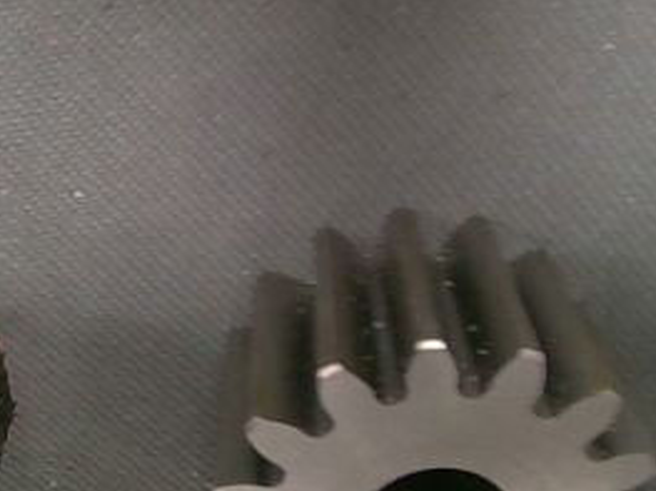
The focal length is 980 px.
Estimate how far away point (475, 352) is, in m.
0.09
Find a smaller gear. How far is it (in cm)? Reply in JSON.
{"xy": [437, 380], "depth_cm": 8.4}
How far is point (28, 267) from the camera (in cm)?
10.8
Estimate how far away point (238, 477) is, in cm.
8.9
